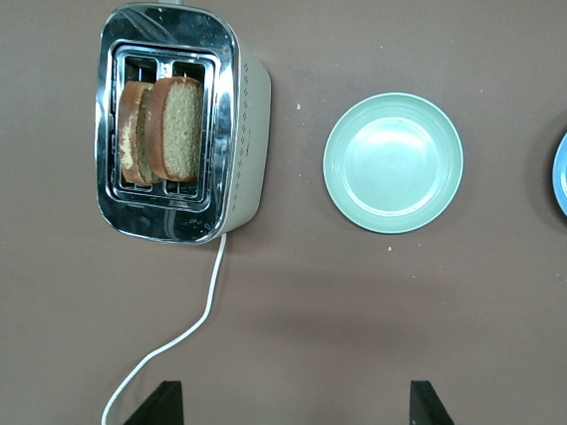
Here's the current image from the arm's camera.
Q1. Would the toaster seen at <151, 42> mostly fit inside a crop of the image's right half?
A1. no

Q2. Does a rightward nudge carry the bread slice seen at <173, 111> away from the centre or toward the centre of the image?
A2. toward the centre

